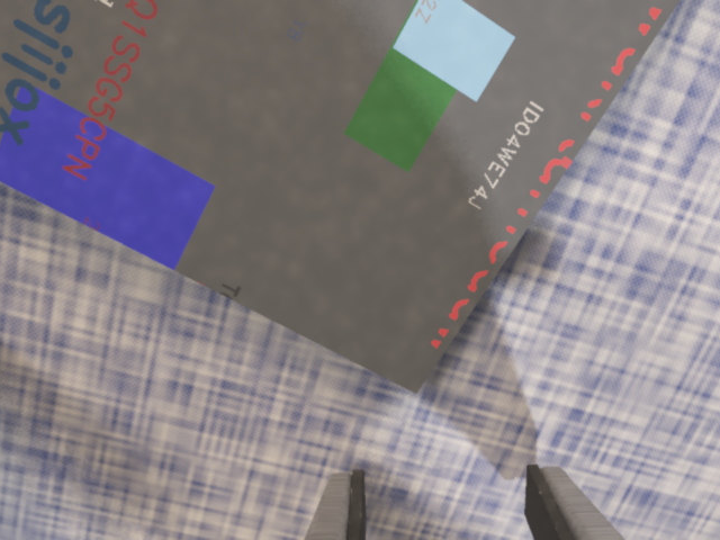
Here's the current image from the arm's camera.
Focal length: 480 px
**Question:** What's the z-distance of pixel (666, 486) from the camera?
a) 9.7cm
b) 43.0cm
c) 20.5cm
**Answer:** a

**Question:** Check whether the distance from the camera to pixel (581, 410) is below 5cm.
a) Yes
b) No
**Answer:** b

**Question:** At what distance from the camera does pixel (561, 321) appear?
a) 8.7cm
b) 3.1cm
c) 5.2cm
d) 1.8cm
**Answer:** a

**Question:** What's the camera depth reading for pixel (660, 225)?
a) 4.2cm
b) 8.2cm
c) 16.0cm
d) 2.2cm
**Answer:** b

**Question:** If I drew a straight line from pixel (675, 496) to pixel (666, 486), how long would it be? (in cm)
**Answer:** 0.4cm

**Question:** Compute the depth of pixel (629, 207) in camera coordinates.
a) 14.6cm
b) 8.1cm
**Answer:** b

**Question:** What is the depth value of pixel (577, 424)?
a) 9.4cm
b) 4.9cm
**Answer:** a

**Question:** Report the depth value at pixel (675, 496).
a) 9.8cm
b) 5.0cm
**Answer:** a

